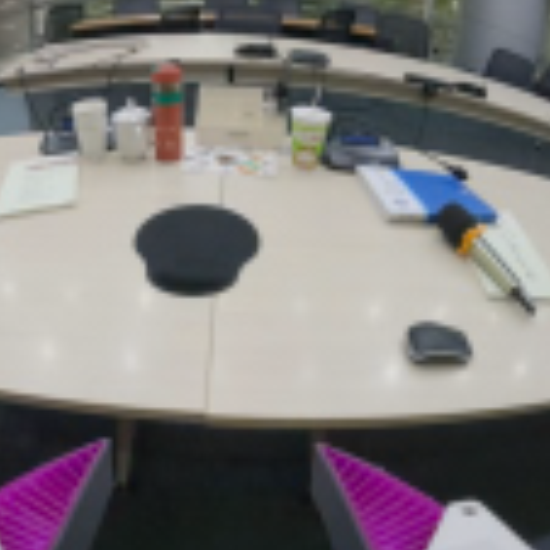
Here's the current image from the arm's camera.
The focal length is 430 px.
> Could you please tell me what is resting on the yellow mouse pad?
The mouse pad is actually black rather than yellow, and nothing is resting on it.
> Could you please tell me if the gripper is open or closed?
It is open.
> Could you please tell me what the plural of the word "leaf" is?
The plural of "leaf" is "leaves".
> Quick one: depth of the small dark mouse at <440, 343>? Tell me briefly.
Maybe 55.8cm.
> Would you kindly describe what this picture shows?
The picture shows a pale conference table holding a mouse pad, a computer mouse, a microphone, papers, cups and a bottle, with another table and chairs behind it.
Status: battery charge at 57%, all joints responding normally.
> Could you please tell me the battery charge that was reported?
57%
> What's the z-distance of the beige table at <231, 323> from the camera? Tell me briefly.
57.8cm from the camera.
